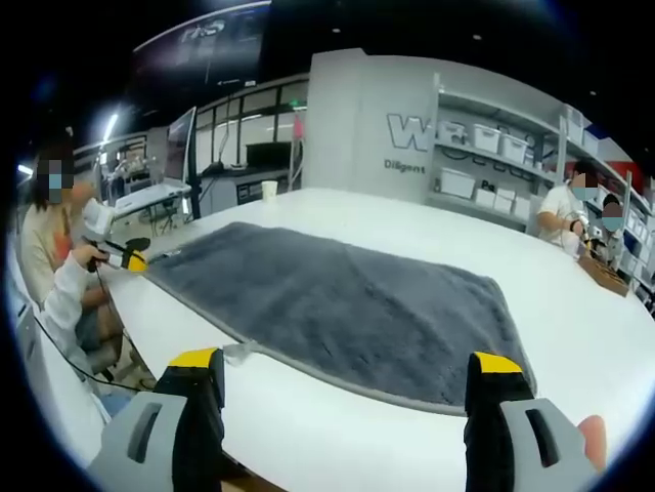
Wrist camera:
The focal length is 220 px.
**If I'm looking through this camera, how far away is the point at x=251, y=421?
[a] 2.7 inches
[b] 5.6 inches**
b

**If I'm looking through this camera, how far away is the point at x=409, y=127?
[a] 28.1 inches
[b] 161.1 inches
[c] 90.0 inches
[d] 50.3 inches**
c

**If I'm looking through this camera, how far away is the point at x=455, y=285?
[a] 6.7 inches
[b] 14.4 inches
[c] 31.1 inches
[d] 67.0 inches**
b

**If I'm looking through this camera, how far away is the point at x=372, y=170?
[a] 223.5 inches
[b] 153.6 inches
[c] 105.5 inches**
c

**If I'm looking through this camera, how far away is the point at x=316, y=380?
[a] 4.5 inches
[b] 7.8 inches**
b

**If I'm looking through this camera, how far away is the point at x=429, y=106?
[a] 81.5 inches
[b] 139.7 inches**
a

